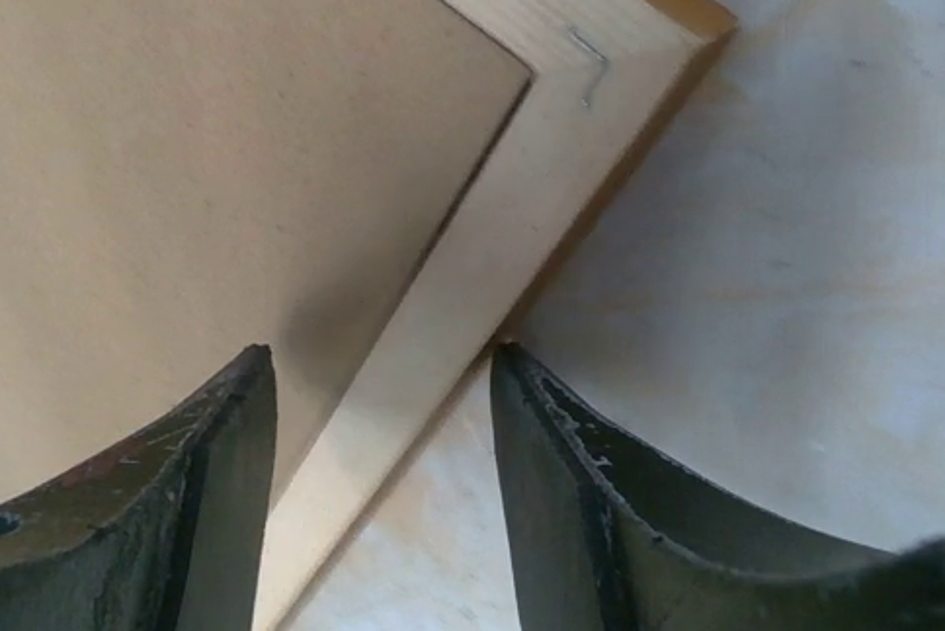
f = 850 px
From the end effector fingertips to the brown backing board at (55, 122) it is 9.6 cm.
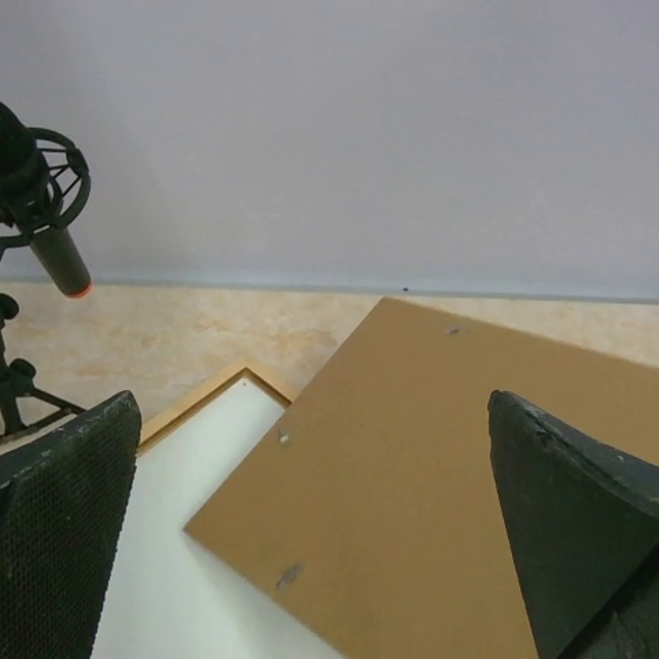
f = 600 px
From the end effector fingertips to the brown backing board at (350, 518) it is 32.4 cm.
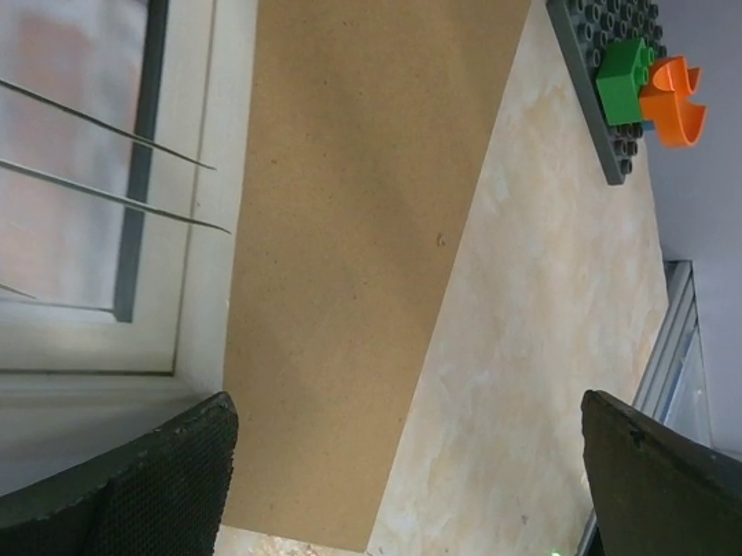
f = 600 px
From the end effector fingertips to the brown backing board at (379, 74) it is 11.4 cm.
